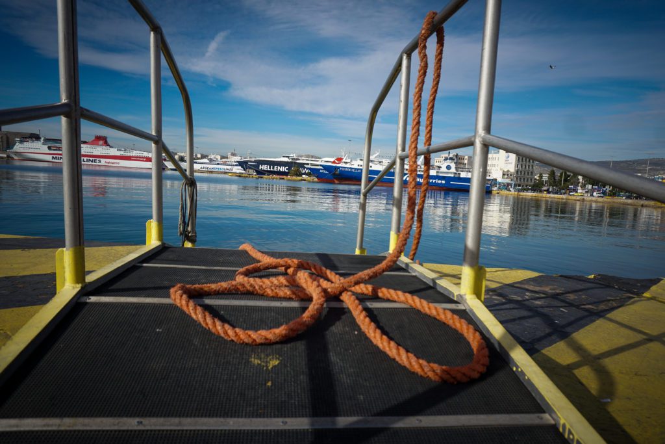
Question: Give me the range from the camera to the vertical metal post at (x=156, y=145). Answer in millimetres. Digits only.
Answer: 1941

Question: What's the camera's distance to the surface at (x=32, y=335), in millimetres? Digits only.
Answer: 1050

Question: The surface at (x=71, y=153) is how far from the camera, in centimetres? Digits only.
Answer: 121.4

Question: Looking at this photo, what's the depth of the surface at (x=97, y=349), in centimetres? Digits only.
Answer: 107.2

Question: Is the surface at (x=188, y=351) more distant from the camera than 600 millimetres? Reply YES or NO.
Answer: YES

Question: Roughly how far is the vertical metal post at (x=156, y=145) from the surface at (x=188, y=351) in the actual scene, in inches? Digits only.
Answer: 46.4

